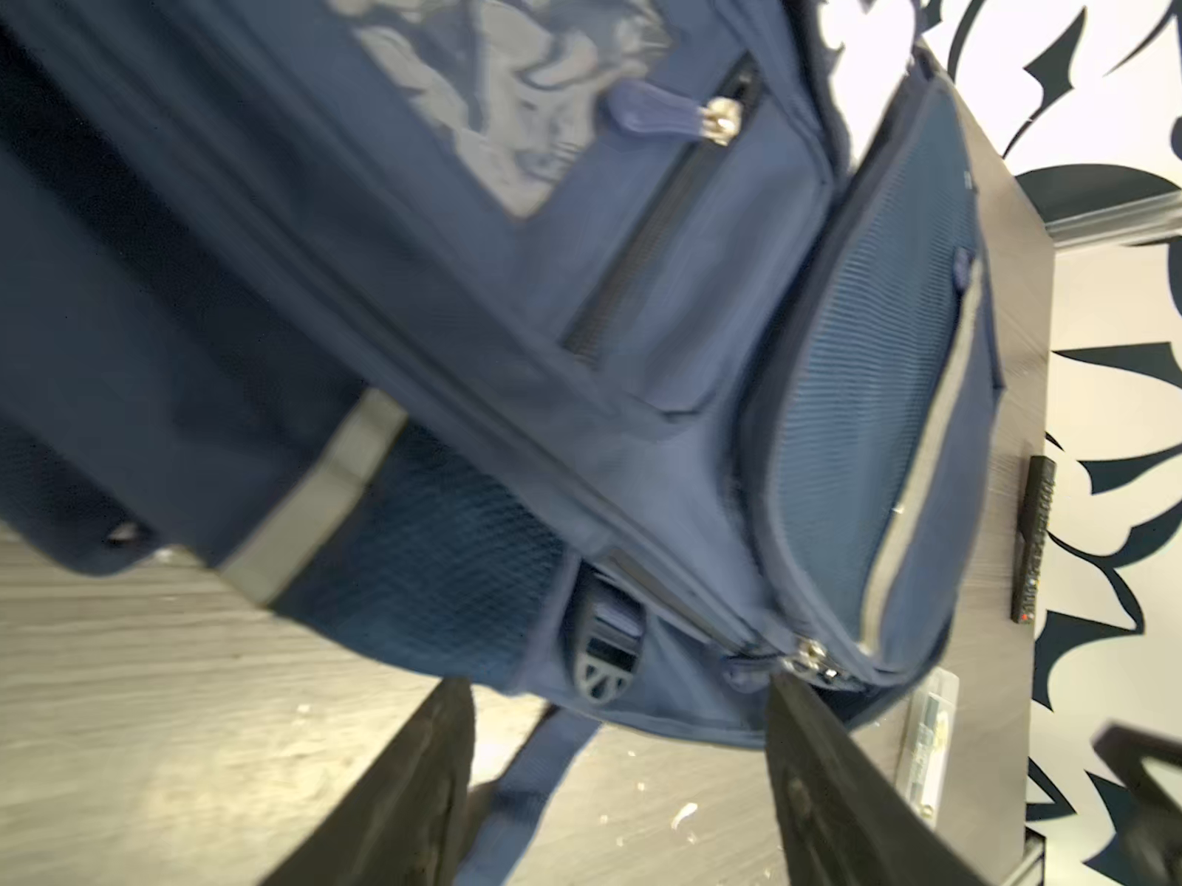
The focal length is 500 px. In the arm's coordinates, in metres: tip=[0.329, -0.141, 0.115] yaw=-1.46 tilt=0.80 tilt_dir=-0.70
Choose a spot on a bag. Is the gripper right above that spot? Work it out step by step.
Bag: pixel (546, 216)
Where the gripper would land: (498, 642)
Error right in the image ~ 0.000 m
Error up in the image ~ 0.099 m
Image right, in the arm's axes = (cos(yaw), sin(yaw)) = (cos(-1.46), sin(-1.46)) = (0.111, -0.994)
Image up, in the arm's axes = (-sin(yaw), cos(yaw)) = (0.994, 0.111)
Move = error right * image right + error up * image up = 0.000 * (0.111, -0.994) + 0.099 * (0.994, 0.111) = (0.098, 0.011) m
Goal = tip + move = (0.329, -0.141) + (0.098, 0.011) = (0.427, -0.130) m
Length of the move = sqrt(0.098**2 + 0.011**2) = 0.099 m
Lined up (within 0.02 m)? 0.099 >= 0.02, so no
